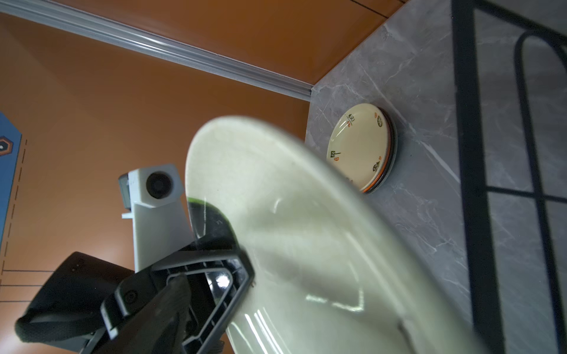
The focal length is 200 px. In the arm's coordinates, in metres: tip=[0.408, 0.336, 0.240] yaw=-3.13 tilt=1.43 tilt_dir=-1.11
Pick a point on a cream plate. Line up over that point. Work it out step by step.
Cream plate: pixel (361, 149)
Spot straight below the gripper: (552, 298)
Gap right in the picture ≈ -0.104 m
Gap up in the picture ≈ 0.226 m
Picture right, in the arm's axes = (cos(yaw), sin(yaw)) = (cos(-3.13), sin(-3.13)) = (-1.000, -0.012)
Picture up, in the arm's axes = (-sin(yaw), cos(yaw)) = (0.012, -1.000)
Move = gap right × picture right + gap up × picture up = -0.104 × (-1.000, -0.012) + 0.226 × (0.012, -1.000) = (0.107, -0.225) m
Target = tip + move = (0.408, 0.336) + (0.107, -0.225) = (0.515, 0.111) m
Length of the move = √(0.107² + (-0.225)²) = 0.249 m
Lined up before the move (within 0.02 m)? 0.249 ≥ 0.02, so no
